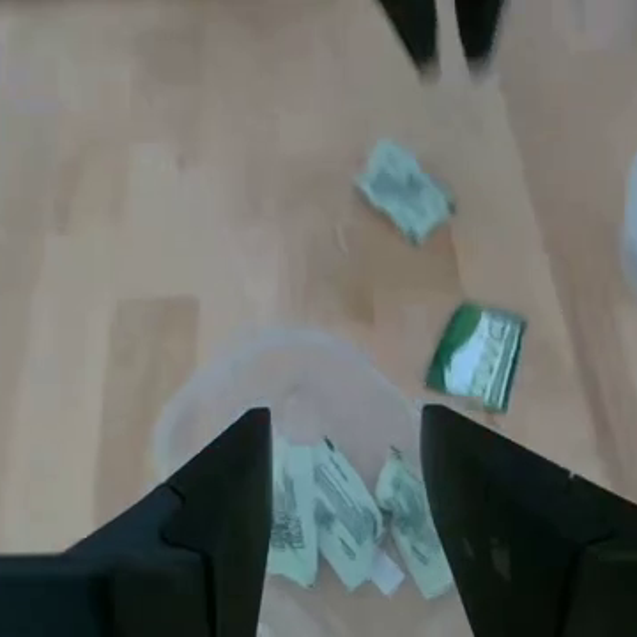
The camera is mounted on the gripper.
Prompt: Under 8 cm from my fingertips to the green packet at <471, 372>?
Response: no

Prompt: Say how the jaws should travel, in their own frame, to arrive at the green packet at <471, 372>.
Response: 7.7 cm right, 6.1 cm down, 15.6 cm forward

